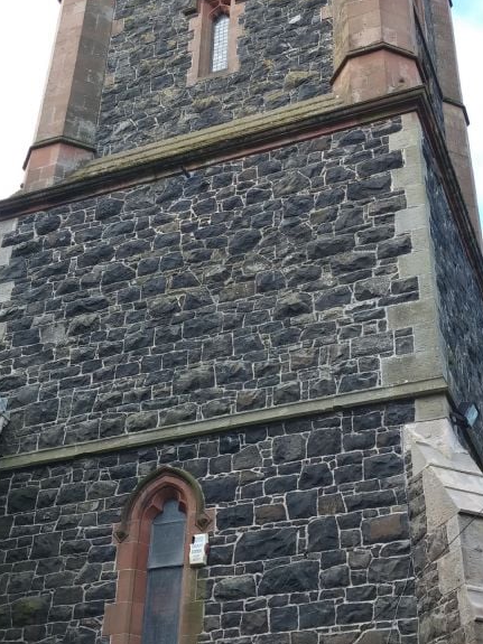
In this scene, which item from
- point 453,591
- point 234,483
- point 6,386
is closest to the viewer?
point 453,591

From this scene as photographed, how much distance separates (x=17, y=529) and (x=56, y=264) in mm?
3324

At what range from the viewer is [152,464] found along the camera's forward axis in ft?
35.1

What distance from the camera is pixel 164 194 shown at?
503 inches

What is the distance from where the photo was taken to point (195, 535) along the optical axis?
10084 millimetres

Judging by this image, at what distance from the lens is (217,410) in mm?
10744

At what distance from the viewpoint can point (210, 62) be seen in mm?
14571

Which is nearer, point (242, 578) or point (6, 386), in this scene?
point (242, 578)

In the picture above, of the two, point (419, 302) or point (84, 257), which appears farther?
point (84, 257)

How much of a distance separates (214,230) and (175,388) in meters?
2.01

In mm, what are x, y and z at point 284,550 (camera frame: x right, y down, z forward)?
(377, 2006, 9602)

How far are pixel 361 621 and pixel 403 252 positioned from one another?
146 inches

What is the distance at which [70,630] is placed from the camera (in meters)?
10.1

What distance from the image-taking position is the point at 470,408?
425 inches

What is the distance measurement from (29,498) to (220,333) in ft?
8.38

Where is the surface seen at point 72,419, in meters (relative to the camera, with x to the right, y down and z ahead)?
(-1.77, 1.02, 11.48)

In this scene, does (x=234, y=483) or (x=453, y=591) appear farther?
(x=234, y=483)

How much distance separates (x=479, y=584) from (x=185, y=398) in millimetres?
3807

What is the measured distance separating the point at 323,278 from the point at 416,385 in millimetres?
1738

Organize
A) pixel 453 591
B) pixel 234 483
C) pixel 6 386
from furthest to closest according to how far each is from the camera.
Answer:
pixel 6 386
pixel 234 483
pixel 453 591

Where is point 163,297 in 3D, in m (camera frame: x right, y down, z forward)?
(-0.86, -0.27, 11.83)

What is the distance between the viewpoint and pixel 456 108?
1753 centimetres

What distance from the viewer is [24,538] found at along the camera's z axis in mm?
10861
